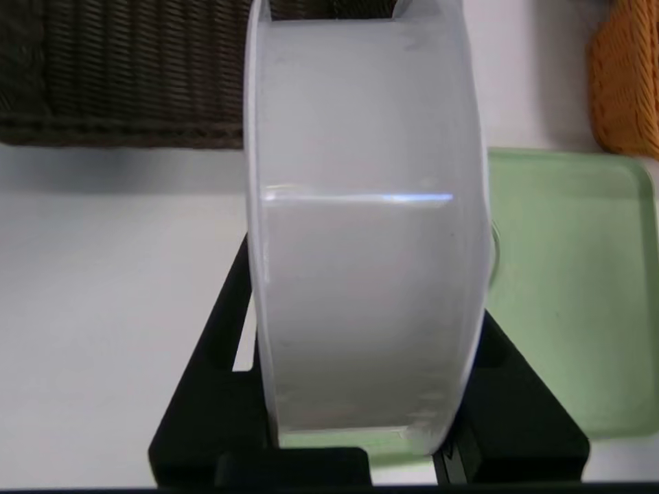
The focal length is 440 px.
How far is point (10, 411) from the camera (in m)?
0.320
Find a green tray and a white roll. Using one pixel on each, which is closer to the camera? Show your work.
Green tray: at (575, 292), depth ~ 41.7 cm
White roll: at (368, 194), depth ~ 7.0 cm
Comparison: 7.0 < 41.7
Answer: white roll
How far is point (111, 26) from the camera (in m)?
0.352
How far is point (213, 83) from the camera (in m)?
0.364
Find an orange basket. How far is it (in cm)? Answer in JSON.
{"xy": [655, 119], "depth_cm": 35.4}
